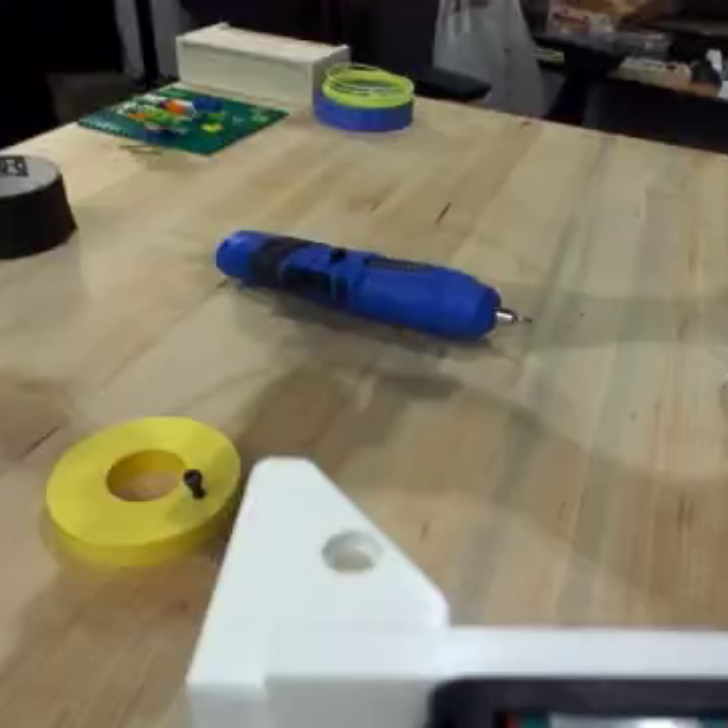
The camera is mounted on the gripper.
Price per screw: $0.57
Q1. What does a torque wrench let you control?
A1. How tightly a fastener is turned

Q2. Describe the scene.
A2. A wooden work table holds a blue powered screwdriver, a yellow ring with a small dark screw on it, and a black roll at the left edge. Farther back are a green board with colourful bits, a pale box and some blue and yellow-green rings. A white bracket-like part fills the bottom of the view, and the background is dark and cluttered.

Q3. distance from camera to the blue screwdriver seen at <360, 286>? A rough figure will do.
A3. 0.50 m

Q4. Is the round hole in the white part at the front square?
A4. No, it's round.

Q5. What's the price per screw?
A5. $0.57

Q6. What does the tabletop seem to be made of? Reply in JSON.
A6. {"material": "wood"}

Q7. Please, the length of the blue screwdriver seen at <360, 286>? A rough figure will do.
A7. 0.21 m

